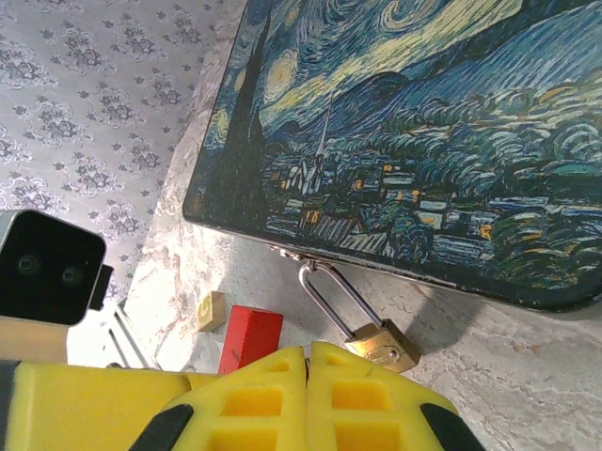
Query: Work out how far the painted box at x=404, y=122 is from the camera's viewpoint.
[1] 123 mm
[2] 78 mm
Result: 1
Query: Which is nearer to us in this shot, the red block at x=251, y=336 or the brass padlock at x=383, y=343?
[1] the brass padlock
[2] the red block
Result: 1
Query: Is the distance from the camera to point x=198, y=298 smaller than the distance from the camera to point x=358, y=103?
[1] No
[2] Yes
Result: 1
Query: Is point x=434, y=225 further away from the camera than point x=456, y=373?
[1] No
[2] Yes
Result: 1
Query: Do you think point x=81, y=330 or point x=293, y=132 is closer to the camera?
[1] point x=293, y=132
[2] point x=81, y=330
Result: 1
